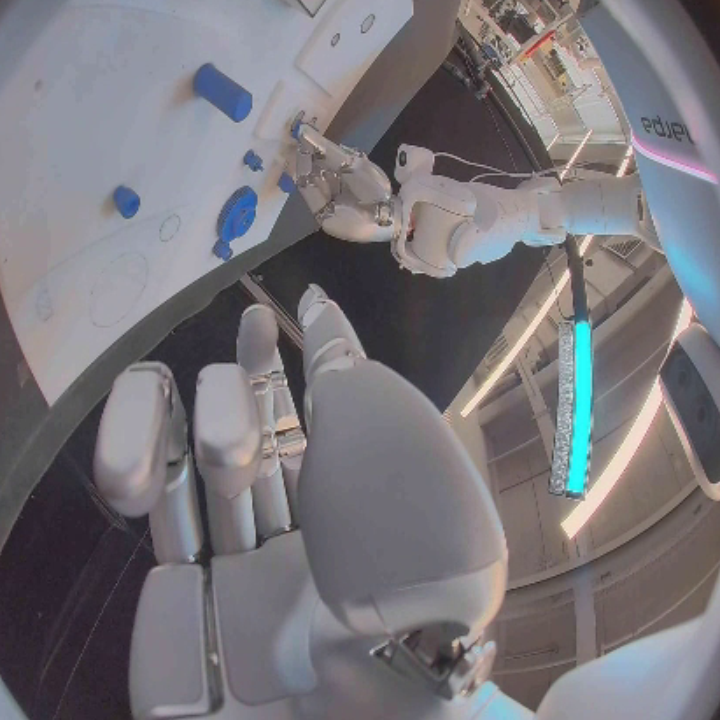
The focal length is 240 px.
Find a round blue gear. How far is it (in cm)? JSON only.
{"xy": [237, 212], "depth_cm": 23.8}
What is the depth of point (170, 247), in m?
0.19
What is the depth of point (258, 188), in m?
0.27
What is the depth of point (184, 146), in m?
0.12
